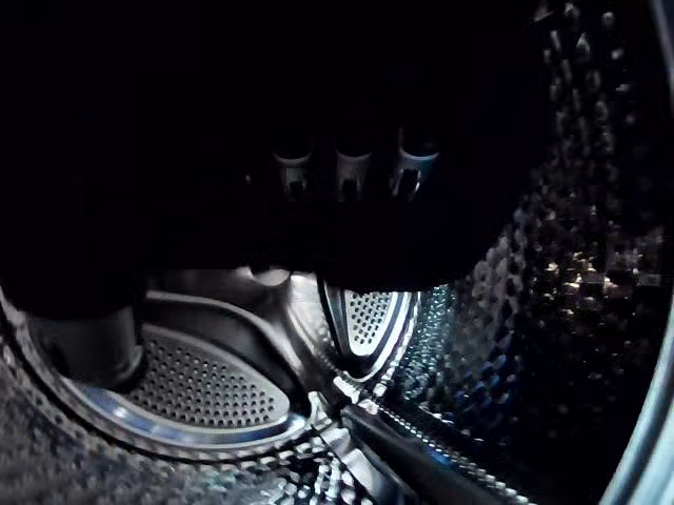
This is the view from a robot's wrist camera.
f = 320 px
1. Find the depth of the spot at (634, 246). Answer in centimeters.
about 14.1 cm
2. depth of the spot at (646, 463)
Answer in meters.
about 0.082 m
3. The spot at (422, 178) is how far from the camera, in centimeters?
about 7.9 cm
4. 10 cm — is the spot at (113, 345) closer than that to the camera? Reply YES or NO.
YES
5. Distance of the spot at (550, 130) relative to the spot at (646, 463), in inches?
about 6.8 in
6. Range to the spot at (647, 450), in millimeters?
about 85 mm
